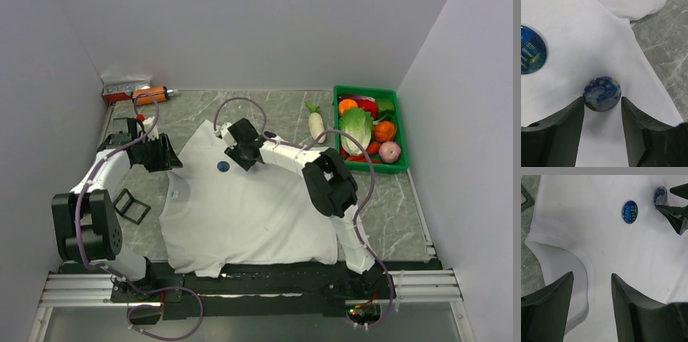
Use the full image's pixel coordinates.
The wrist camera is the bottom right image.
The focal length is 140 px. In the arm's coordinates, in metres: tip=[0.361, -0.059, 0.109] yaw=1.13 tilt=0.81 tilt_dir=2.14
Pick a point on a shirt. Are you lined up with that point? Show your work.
Shirt: pixel (601, 262)
Spot straight below the gripper: (566, 258)
Offset right in the image: about 0.068 m
Offset up in the image: about -0.013 m
Image right, in the arm's axes = (cos(yaw), sin(yaw)) = (cos(1.13), sin(1.13)) = (0.427, 0.904)
Image up, in the arm's axes = (-sin(yaw), cos(yaw)) = (-0.904, 0.427)
Move = offset right * image right + offset up * image up = 0.068 * (0.427, 0.904) + (-0.013) * (-0.904, 0.427) = (0.041, 0.056) m
New position = tip + move = (0.361, -0.059) + (0.041, 0.056) = (0.402, -0.003) m
Length of the move = sqrt(0.041^2 + 0.056^2) = 0.069 m
Lined up (within 0.02 m)? 0.069 >= 0.02, so no
